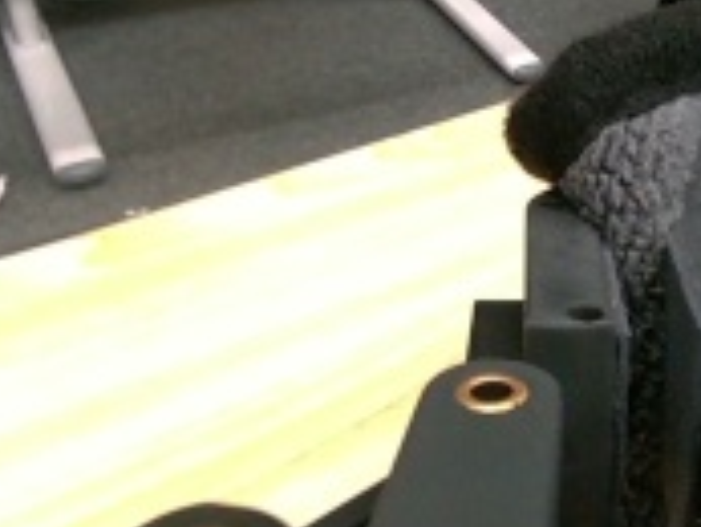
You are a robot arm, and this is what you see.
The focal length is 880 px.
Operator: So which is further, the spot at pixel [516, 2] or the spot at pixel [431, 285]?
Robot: the spot at pixel [516, 2]
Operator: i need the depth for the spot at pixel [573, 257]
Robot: 8.9 centimetres
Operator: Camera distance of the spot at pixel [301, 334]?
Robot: 31.5 centimetres
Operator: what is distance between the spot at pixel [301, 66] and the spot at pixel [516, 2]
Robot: 51.4 centimetres
